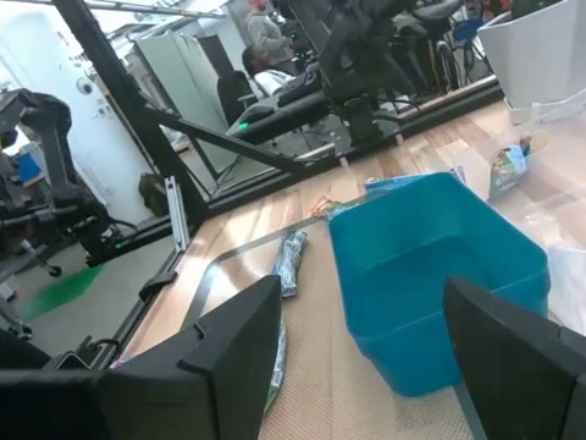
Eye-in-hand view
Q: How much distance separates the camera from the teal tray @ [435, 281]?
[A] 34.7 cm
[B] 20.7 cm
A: [A] 34.7 cm
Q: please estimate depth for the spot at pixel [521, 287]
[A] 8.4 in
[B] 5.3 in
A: [A] 8.4 in
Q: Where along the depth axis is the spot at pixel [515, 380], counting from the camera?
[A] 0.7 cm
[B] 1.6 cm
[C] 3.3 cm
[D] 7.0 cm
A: [D] 7.0 cm
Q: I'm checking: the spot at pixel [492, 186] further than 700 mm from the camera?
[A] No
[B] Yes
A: [A] No
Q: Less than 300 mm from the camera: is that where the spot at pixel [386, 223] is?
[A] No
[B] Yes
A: [A] No
